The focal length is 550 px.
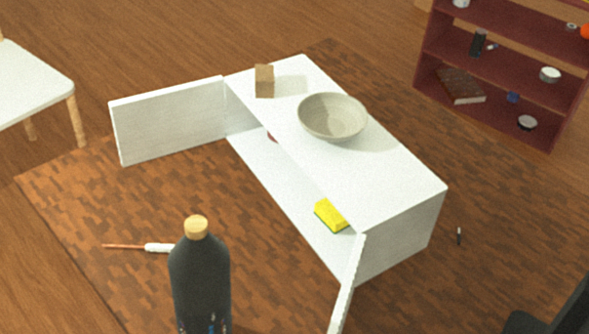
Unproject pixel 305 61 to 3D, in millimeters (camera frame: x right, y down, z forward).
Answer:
(26, -247, 1276)

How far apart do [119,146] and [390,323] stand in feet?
2.19

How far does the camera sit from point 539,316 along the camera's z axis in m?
1.03

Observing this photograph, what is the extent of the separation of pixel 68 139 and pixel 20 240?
513mm

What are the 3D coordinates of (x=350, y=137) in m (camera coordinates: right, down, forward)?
(0.107, -0.057, 1.043)

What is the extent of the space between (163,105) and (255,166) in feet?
0.80

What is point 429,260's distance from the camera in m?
1.11

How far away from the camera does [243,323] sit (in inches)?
39.04

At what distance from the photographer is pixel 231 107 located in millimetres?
1272

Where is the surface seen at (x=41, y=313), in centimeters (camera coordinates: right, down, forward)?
(-76.8, 44.4, 173.6)

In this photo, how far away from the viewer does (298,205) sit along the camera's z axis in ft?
3.89

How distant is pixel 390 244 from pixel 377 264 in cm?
5.1

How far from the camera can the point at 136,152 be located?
122.8 cm

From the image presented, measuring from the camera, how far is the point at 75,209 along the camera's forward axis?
1.15 meters

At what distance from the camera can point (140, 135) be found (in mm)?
1202

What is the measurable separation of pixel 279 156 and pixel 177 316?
0.52m

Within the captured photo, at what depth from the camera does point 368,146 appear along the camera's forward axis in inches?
42.42
